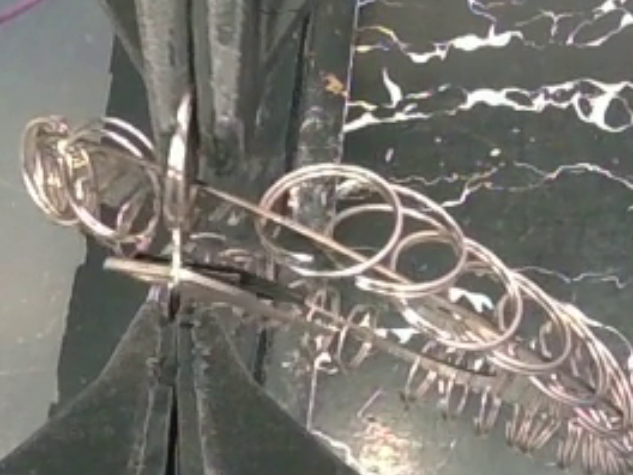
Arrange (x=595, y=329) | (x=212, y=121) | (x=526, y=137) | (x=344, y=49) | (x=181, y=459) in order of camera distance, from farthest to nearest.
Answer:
1. (x=344, y=49)
2. (x=526, y=137)
3. (x=595, y=329)
4. (x=212, y=121)
5. (x=181, y=459)

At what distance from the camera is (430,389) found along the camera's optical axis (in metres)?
0.471

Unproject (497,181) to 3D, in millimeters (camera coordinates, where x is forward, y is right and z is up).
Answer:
(489, 90, 29)

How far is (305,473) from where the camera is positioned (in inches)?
3.27

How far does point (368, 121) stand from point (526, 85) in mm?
83

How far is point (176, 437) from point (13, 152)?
528mm

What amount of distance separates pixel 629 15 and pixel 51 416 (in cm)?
37.5

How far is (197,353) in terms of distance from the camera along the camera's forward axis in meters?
0.117

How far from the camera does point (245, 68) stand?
147 millimetres

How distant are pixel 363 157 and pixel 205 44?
374 mm

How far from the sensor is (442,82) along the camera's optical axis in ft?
1.683

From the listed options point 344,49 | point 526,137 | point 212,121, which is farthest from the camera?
point 344,49

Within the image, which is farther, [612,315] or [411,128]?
[411,128]

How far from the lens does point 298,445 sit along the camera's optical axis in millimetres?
90

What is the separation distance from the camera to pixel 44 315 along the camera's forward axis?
1.781 feet

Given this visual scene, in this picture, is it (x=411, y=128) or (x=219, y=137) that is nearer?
(x=219, y=137)

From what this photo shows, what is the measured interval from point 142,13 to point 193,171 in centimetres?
2.6

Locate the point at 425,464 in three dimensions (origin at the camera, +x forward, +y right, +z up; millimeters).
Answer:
(461, 50, -107)

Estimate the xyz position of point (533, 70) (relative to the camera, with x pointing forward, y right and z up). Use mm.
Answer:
(500, 110, 86)

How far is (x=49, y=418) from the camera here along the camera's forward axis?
0.524 m

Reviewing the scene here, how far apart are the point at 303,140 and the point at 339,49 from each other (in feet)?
0.186

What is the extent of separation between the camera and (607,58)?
49.1 cm

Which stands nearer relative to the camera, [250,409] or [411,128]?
[250,409]
